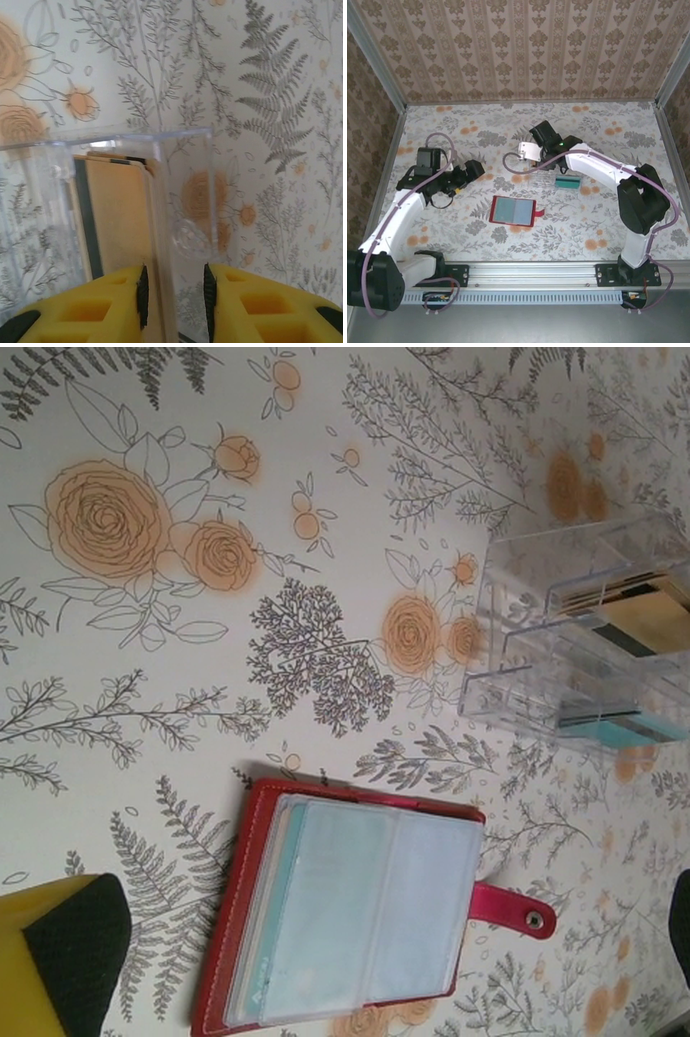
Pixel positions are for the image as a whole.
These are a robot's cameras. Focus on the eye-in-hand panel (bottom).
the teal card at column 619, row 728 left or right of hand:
Right.
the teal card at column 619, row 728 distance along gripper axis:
0.251 m.
